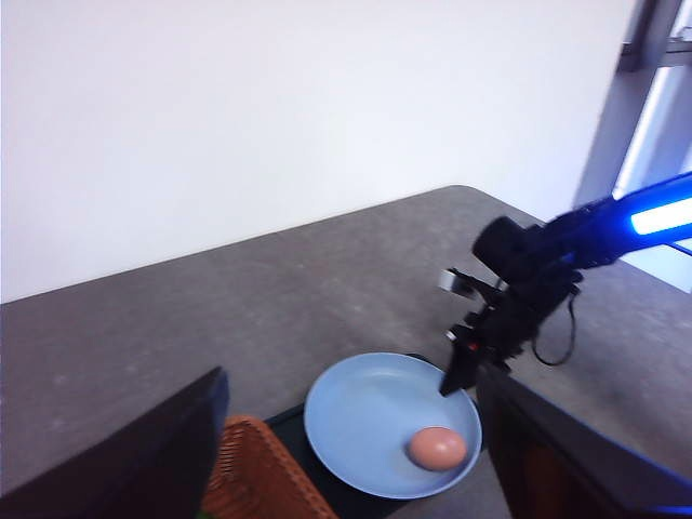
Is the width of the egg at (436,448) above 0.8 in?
Yes.
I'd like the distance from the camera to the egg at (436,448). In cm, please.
Approx. 53.9 cm.
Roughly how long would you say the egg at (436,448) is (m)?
Approx. 0.064 m.
